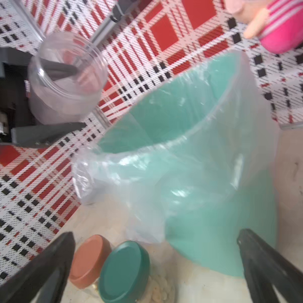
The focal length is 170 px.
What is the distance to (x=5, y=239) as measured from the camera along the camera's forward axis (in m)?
0.648

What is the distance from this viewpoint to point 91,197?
20.4cm

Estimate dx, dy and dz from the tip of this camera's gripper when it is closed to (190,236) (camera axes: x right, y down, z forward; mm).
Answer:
(47, 52, 122)

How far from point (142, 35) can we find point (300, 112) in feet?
1.612

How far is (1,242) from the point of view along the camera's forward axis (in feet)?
2.100

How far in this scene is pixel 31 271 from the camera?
6.7 centimetres

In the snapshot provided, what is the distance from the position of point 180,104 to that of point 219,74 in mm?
91

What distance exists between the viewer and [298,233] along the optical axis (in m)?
0.260

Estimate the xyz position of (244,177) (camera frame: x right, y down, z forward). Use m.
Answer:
(0.086, 0.022, 0.154)

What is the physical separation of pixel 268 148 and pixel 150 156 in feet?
0.415

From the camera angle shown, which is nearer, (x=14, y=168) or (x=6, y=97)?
(x=6, y=97)

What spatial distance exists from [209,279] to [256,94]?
28.1cm

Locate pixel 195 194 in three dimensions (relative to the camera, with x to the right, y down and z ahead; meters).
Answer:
(0.040, 0.037, 0.154)

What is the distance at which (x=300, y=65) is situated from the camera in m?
0.380

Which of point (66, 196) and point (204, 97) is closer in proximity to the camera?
point (204, 97)

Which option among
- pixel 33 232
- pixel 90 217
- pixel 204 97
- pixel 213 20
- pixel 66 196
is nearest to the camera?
pixel 204 97

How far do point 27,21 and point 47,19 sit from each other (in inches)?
4.47

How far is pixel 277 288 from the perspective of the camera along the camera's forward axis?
0.068 meters

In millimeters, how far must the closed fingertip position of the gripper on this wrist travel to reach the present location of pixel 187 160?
63

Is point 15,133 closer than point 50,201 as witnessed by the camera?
Yes

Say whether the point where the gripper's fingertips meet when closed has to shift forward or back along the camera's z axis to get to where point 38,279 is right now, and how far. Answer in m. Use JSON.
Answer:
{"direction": "back", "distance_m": 0.026}

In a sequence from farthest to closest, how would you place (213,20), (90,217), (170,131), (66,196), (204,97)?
1. (66,196)
2. (90,217)
3. (213,20)
4. (170,131)
5. (204,97)

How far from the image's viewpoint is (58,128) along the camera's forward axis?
0.750 feet

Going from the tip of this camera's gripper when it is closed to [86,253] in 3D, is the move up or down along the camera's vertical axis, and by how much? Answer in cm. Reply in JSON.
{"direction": "down", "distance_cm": 13.2}

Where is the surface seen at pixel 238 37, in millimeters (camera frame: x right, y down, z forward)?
(215, -262, 412)

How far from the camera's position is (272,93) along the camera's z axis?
1.472 feet

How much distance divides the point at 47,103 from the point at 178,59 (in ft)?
1.436
